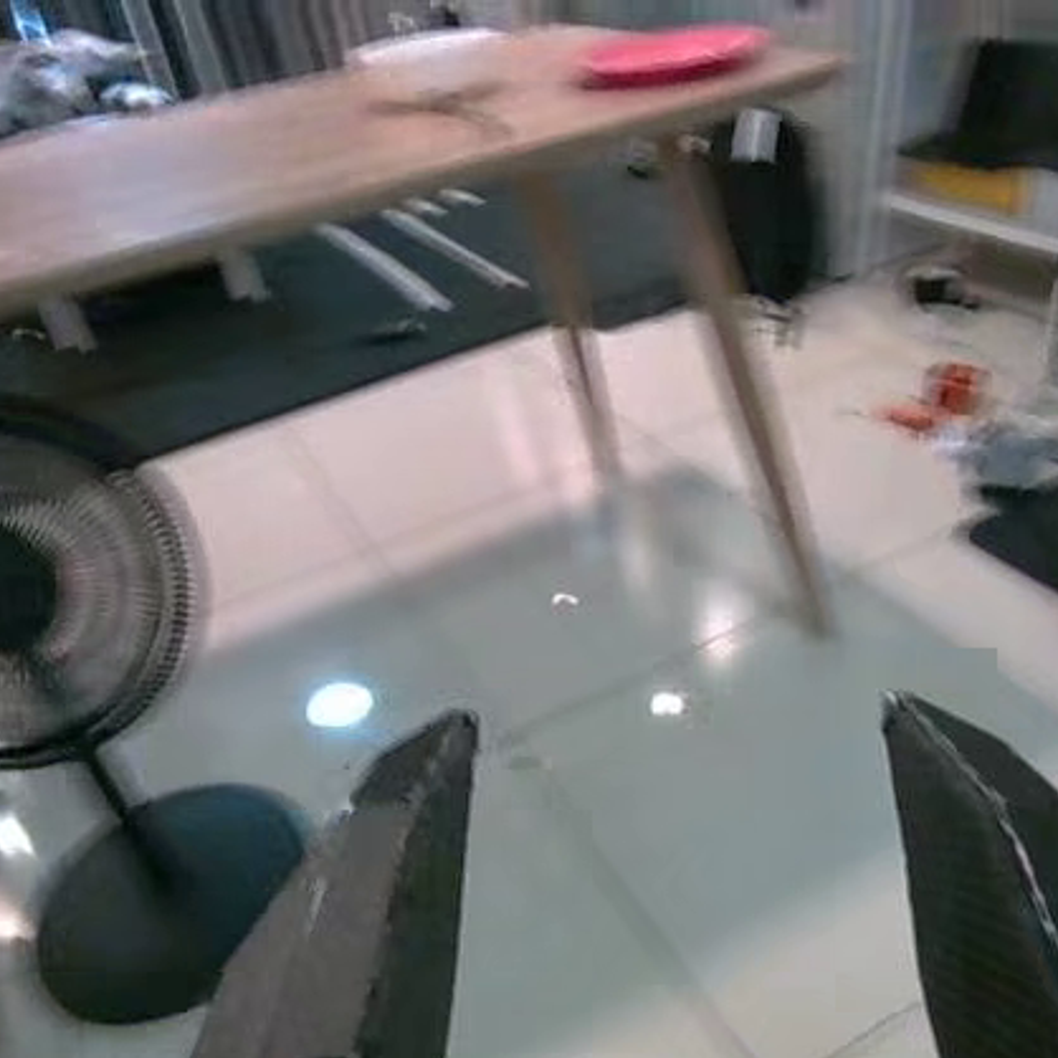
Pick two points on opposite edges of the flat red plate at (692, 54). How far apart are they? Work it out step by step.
Physical span ≈ 16.7 cm
Endpoints: (582, 70), (765, 44)
Span in the image = √((765 − 582)² + (70 − 44)²) = 185 px
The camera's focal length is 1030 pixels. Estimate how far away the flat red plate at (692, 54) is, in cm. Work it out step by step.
Distance from the camera = focal length × physical span ÷ span in the image = 1030 × 16.7 ÷ 185 = 93.0 cm
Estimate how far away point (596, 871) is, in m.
1.03
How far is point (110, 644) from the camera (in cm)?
86.8
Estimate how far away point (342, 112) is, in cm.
100.4
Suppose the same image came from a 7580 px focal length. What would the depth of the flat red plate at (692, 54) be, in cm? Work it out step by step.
Distance from the camera = focal length × physical span ÷ span in the image = 7580 × 16.7 ÷ 185 = 684.2 cm
